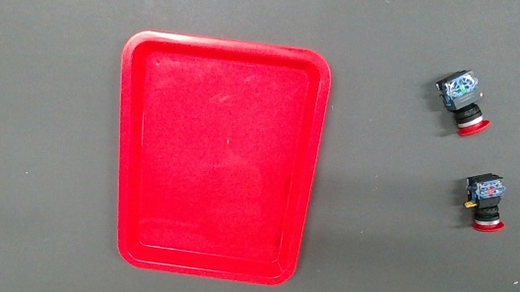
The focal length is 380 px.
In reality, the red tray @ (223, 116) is 27 cm wide.
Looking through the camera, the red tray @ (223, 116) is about 52 cm away.
